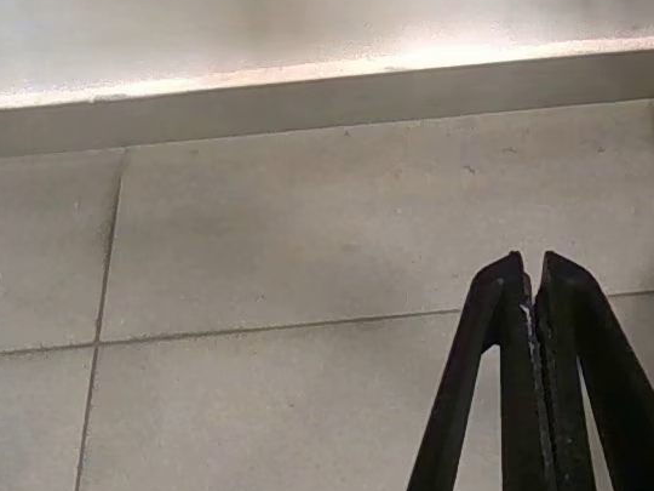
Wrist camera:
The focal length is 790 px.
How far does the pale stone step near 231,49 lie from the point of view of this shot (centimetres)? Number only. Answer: 81.5
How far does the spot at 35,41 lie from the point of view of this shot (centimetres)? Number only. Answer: 81.6
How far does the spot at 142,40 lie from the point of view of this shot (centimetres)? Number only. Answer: 81.0
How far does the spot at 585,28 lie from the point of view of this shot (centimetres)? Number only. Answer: 77.6
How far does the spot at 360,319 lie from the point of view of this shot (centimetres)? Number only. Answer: 77.4
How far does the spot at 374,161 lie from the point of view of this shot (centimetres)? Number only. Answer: 86.4
